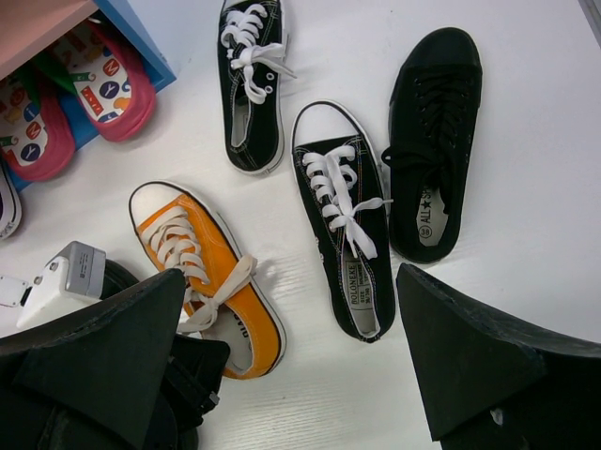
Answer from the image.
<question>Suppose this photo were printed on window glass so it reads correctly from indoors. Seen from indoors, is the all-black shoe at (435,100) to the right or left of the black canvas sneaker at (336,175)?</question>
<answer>right</answer>
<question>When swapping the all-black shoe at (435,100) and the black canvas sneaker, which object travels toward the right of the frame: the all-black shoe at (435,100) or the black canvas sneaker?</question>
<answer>the black canvas sneaker</answer>
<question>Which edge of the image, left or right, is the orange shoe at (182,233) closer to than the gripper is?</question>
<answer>left</answer>
